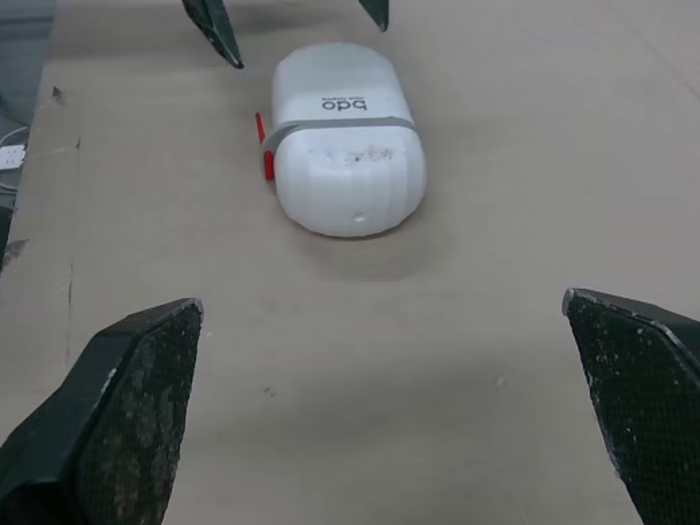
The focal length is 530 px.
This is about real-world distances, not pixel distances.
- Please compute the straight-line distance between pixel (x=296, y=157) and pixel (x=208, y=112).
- About 10.1 centimetres
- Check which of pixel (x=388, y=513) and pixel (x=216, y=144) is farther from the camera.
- Pixel (x=216, y=144)
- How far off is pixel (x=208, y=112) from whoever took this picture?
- About 28.3 centimetres
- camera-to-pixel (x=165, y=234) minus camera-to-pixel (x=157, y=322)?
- About 15.2 centimetres
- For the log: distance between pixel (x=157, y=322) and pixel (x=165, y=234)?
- About 16.2 centimetres
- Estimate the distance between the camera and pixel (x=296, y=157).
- About 20.8 centimetres
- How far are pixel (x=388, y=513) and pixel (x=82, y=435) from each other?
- About 11.9 centimetres
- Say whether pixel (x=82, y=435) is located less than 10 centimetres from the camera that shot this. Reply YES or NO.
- YES
